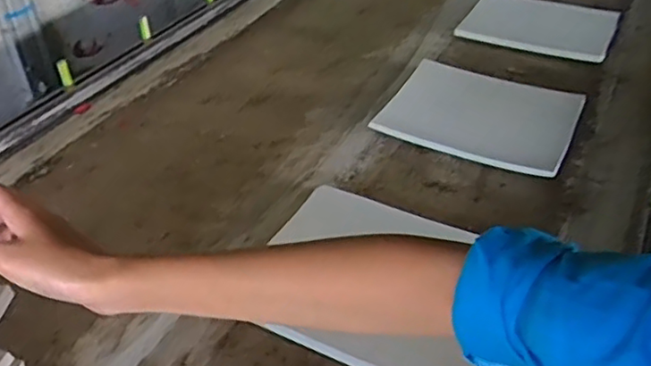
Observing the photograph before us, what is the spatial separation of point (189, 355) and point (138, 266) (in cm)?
27.4

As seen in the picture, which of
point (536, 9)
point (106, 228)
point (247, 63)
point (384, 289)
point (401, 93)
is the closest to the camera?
point (384, 289)

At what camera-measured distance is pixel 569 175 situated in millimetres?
870

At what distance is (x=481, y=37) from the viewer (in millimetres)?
1213

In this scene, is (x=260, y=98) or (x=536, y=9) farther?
(x=536, y=9)

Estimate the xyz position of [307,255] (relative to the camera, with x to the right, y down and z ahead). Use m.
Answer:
(-0.011, 0.045, 0.393)

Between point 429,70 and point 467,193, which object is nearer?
point 467,193

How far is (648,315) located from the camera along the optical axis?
28.0cm

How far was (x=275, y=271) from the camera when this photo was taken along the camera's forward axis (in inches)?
15.41

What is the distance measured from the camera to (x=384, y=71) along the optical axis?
1092mm

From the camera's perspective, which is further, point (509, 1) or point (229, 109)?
point (509, 1)

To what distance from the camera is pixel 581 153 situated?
897 mm

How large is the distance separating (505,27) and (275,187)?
620mm

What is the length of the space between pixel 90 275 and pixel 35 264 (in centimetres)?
3.5

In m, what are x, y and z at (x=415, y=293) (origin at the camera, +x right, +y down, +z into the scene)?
(0.055, 0.068, 0.386)

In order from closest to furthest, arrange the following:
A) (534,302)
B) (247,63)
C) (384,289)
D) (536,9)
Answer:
(534,302) < (384,289) < (247,63) < (536,9)

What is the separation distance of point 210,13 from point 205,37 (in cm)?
4.6

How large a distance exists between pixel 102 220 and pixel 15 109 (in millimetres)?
615

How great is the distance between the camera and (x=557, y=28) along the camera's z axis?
4.188 ft

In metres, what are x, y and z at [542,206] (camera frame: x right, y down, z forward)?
(0.286, 0.031, 0.833)

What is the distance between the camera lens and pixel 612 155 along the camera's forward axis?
0.900 meters

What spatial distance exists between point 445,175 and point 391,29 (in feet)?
1.673

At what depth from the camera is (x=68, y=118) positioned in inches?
38.37
